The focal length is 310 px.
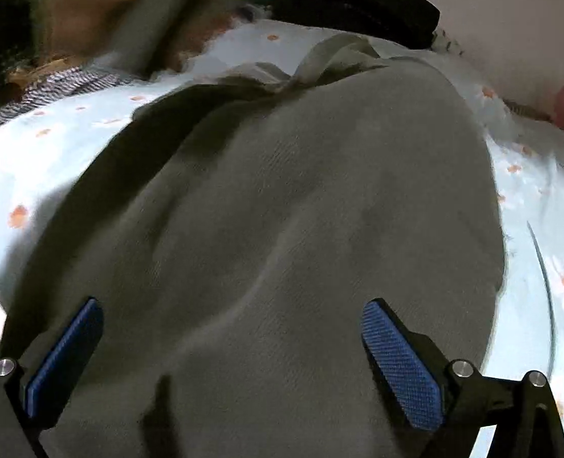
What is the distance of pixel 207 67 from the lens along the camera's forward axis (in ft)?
1.876

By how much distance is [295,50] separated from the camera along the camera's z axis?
0.545 m

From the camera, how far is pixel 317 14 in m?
0.690

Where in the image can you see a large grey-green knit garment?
[284,217]

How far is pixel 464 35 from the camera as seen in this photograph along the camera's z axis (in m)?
0.882

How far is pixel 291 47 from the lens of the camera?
0.552 meters
